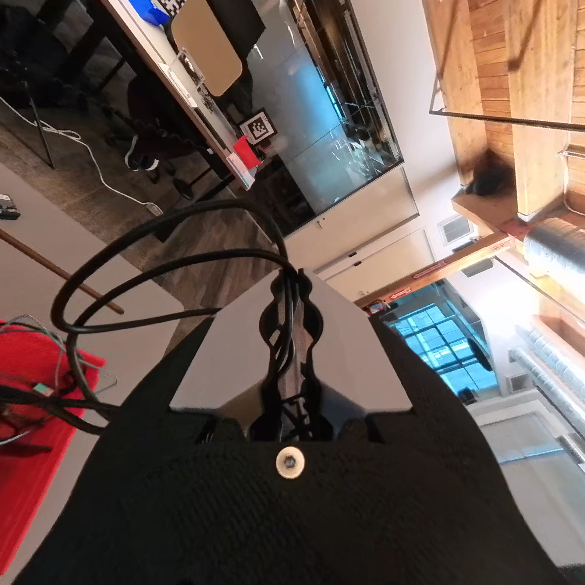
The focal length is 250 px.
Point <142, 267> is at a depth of 170.3 cm.
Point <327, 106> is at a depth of 325.9 cm.
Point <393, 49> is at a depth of 287.5 cm.
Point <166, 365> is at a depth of 7.6 cm.
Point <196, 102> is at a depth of 153.8 cm.
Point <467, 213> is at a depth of 369.1 cm.
